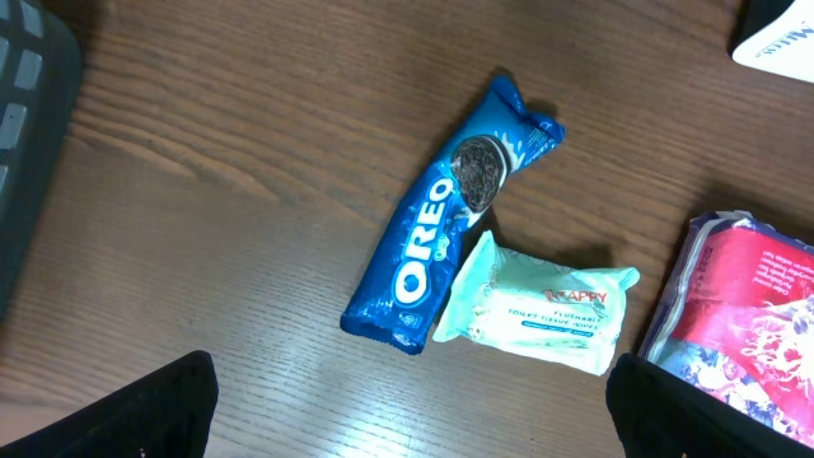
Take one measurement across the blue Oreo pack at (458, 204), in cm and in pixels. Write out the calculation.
Actual span: about 18.8 cm
Opposite edges: (369, 338), (525, 105)
Span in the image = sqrt((525 - 369)^2 + (338 - 105)^2) = 280 px
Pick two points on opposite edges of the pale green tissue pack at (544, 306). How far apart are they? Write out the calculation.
Actual span: about 11.1 cm
Opposite edges: (453, 284), (621, 326)
Span in the image = sqrt((621 - 453)^2 + (326 - 284)^2) = 173 px
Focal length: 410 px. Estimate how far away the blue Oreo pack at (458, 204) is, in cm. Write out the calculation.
Depth = focal length * actual span / span in the image = 410 * 18.8 / 280 = 27.5 cm
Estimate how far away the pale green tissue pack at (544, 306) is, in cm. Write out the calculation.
Depth = focal length * actual span / span in the image = 410 * 11.1 / 173 = 26.3 cm
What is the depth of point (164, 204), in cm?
29.0
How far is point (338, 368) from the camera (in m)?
0.299
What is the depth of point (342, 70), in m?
0.286
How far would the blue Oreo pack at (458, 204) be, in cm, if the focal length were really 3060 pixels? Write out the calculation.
Depth = focal length * actual span / span in the image = 3060 * 18.8 / 280 = 205.5 cm
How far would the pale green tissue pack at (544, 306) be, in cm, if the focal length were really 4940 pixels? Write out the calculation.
Depth = focal length * actual span / span in the image = 4940 * 11.1 / 173 = 317.0 cm
